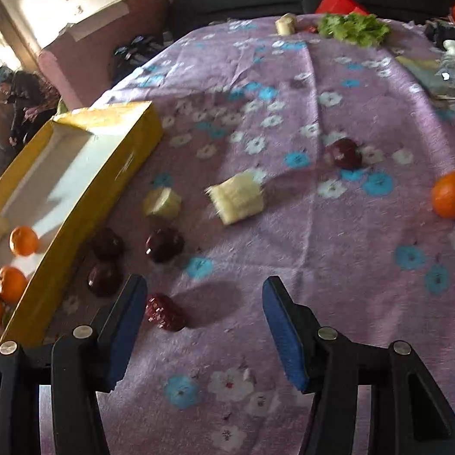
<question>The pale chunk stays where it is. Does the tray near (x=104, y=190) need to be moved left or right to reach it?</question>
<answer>right</answer>
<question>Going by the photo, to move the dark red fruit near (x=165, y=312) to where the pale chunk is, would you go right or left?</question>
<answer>right</answer>
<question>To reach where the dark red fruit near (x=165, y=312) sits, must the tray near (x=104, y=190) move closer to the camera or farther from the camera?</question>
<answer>closer</answer>
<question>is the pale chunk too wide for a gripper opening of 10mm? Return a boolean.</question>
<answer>True</answer>
